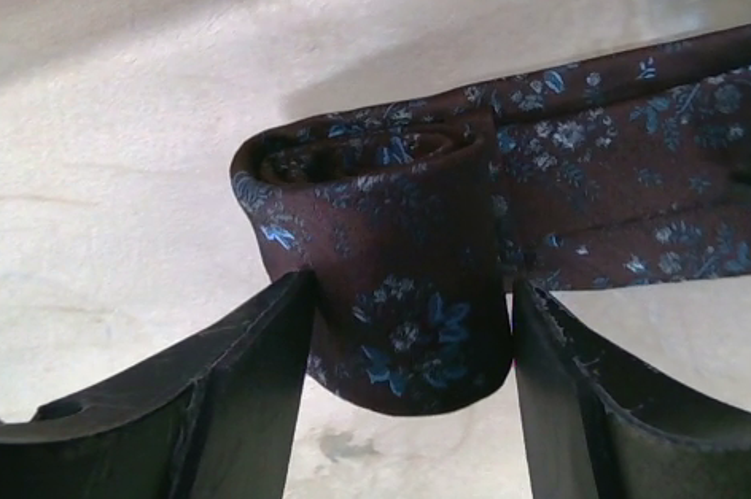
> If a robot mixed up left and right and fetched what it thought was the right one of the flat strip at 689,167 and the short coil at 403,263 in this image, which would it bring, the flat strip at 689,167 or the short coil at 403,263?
the short coil
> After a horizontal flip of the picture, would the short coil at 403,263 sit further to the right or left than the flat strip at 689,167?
right
